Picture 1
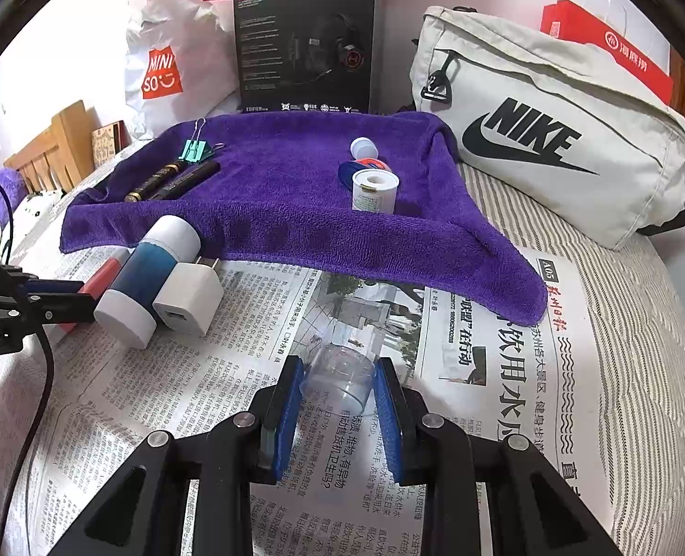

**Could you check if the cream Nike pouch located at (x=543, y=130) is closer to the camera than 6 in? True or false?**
False

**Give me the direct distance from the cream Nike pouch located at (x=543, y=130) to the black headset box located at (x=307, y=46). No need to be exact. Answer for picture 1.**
13 in

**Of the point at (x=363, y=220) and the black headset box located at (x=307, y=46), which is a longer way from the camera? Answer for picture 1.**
The black headset box located at (x=307, y=46)

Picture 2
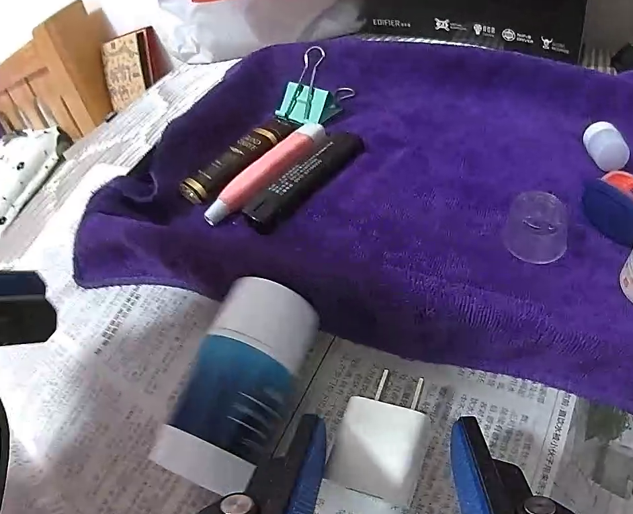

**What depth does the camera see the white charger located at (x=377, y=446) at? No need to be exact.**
4 in

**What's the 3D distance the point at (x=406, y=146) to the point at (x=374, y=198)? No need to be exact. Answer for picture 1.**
6 in

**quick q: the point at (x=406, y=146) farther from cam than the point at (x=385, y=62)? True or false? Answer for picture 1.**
False

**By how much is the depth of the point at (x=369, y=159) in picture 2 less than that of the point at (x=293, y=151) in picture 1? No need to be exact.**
2 in

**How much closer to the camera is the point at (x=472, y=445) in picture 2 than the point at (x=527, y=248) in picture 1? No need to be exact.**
4 in

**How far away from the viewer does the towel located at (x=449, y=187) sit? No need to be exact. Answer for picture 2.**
8 in

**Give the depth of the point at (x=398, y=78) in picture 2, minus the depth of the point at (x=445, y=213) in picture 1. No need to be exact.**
4 in

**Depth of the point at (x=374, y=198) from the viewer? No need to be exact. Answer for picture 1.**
7 in

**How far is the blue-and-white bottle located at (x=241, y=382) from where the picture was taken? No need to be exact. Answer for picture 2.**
5 in

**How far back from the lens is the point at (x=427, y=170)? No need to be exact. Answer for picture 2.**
8 in

